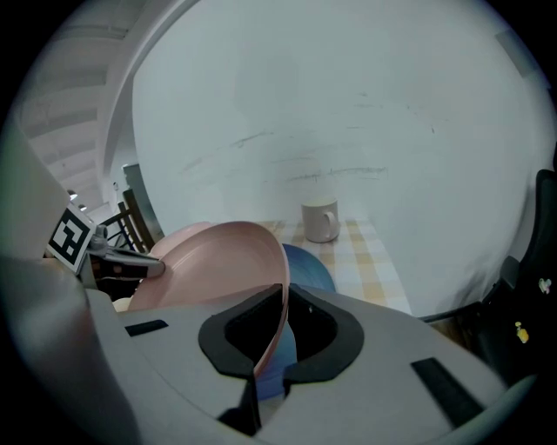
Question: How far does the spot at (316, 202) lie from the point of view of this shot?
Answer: 27.8 cm

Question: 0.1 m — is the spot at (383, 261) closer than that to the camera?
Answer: no

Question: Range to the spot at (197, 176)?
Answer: 50.2 cm

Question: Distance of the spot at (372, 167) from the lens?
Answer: 30.0 cm

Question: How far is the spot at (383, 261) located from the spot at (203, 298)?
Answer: 30.1 cm

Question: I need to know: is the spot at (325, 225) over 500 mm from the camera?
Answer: no

